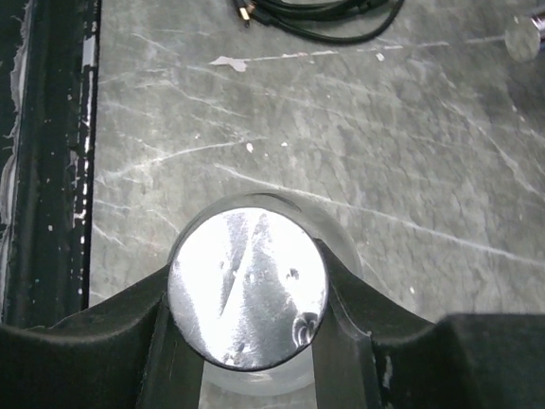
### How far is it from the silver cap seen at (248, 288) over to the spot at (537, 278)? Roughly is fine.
31 cm

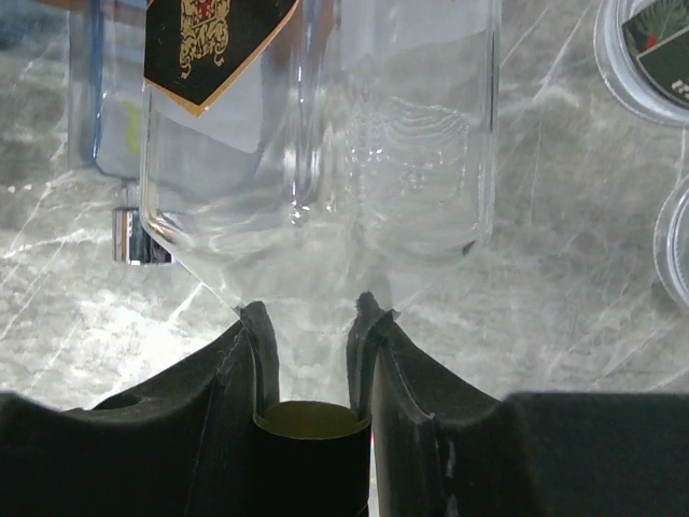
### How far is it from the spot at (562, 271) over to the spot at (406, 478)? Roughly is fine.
22 cm

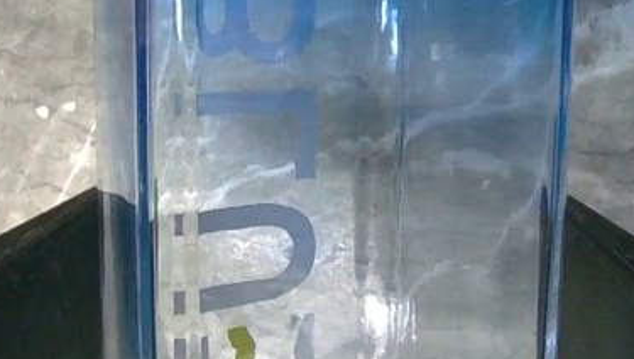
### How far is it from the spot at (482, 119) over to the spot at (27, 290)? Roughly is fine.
7 cm

